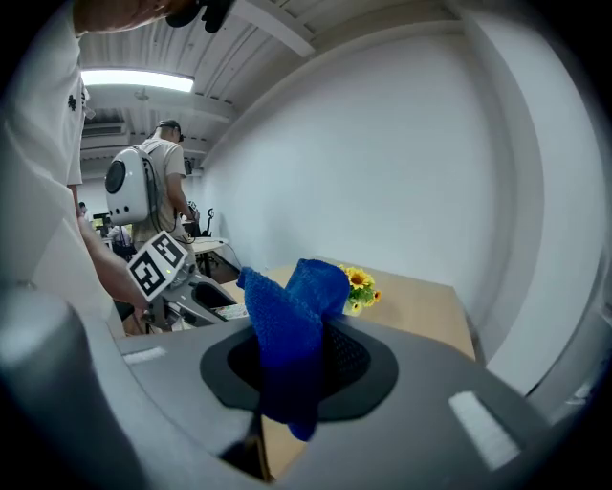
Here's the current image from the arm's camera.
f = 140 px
Prompt: Estimate the camera's range to the spot at (207, 269). Report lengths in cm. Tell me briefly.
Response: Depth: 209.3 cm.

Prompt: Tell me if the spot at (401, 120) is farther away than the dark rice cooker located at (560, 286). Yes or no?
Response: I don't see the dark rice cooker anywhere in the frame.

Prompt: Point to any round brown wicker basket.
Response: I can't tell, because I don't see any round brown wicker basket.

